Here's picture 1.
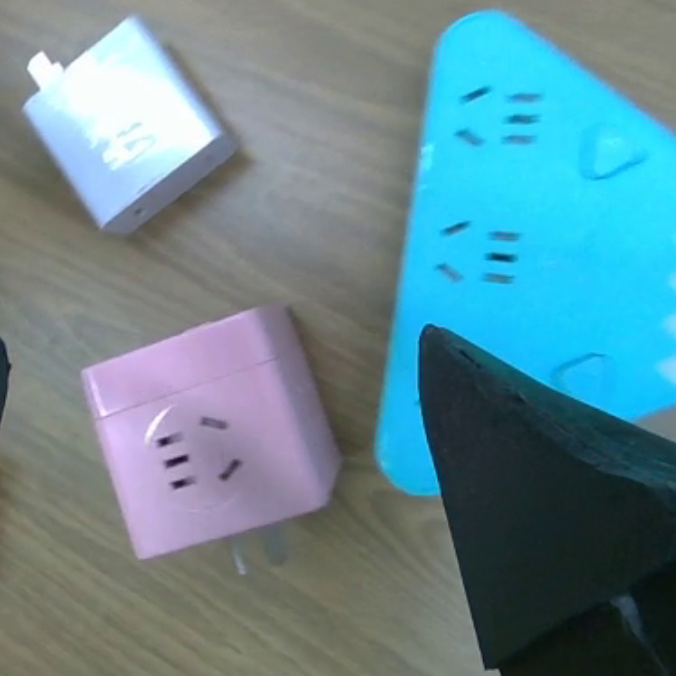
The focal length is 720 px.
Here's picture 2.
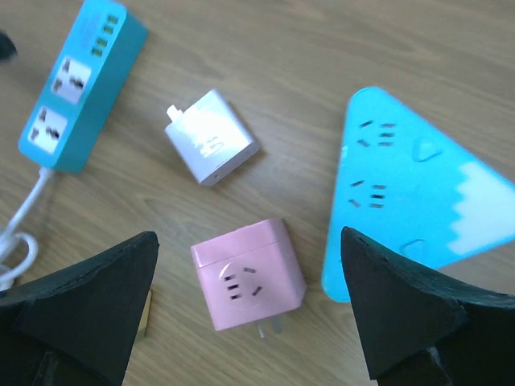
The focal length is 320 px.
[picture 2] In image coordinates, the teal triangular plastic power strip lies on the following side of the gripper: right.
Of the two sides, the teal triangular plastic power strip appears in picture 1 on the right.
